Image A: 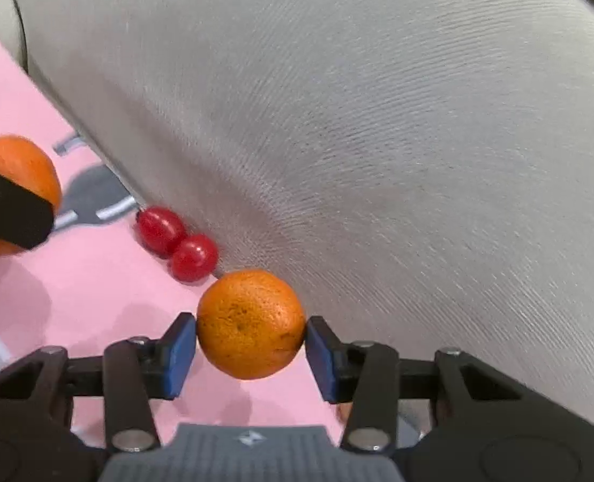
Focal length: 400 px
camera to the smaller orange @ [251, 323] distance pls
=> about 11.3 centimeters
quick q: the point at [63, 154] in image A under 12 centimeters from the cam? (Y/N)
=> N
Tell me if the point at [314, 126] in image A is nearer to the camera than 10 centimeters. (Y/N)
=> N
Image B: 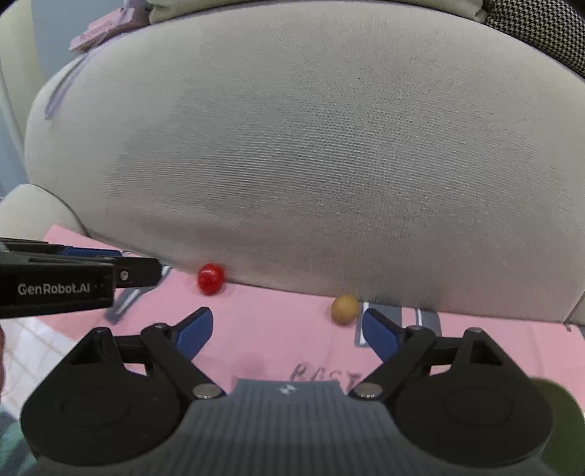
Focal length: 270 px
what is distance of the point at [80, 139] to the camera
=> about 21.7 centimeters
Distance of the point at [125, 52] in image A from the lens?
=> about 19.9 centimeters
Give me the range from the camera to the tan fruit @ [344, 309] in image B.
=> about 21.2 centimeters
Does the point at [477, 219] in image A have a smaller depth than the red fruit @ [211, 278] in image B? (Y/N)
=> Y
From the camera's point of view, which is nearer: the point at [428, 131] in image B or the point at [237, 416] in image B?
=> the point at [237, 416] in image B
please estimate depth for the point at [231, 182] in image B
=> about 19.9 centimeters
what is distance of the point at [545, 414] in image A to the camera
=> about 6.0 centimeters
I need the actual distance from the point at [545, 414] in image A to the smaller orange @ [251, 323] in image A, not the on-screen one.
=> about 8.1 centimeters
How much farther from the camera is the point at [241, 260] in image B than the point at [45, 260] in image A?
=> 4.3 centimeters
